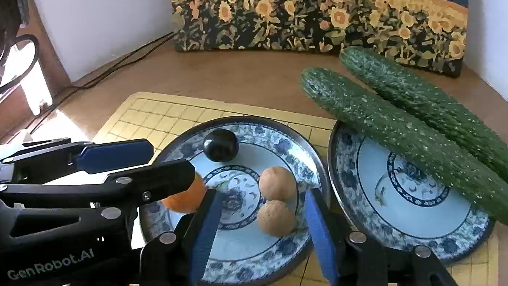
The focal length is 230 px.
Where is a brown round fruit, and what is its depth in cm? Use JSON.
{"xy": [277, 183], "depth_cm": 15.0}
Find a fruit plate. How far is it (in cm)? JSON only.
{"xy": [246, 260], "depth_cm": 13.5}
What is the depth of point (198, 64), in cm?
32.9
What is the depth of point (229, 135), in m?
0.182
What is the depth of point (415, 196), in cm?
14.9
